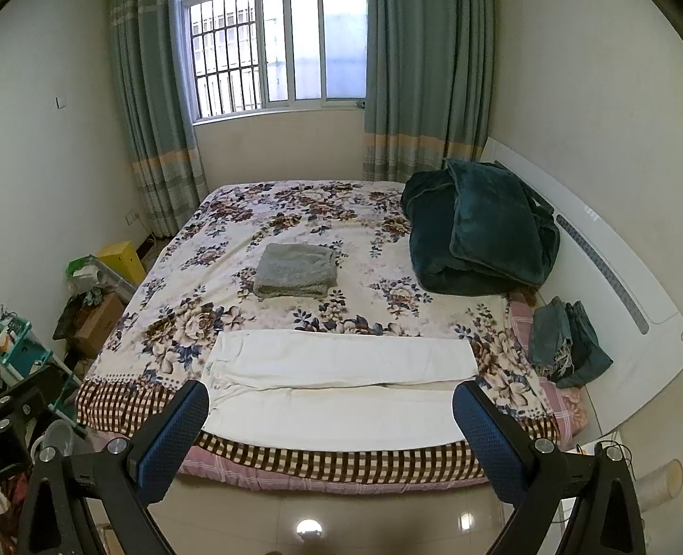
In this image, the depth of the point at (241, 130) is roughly 1882 mm.
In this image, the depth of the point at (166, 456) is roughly 72 mm.
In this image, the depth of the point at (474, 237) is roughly 972 mm.
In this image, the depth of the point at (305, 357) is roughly 859 mm.
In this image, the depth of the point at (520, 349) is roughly 896 mm.
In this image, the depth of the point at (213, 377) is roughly 787 mm.
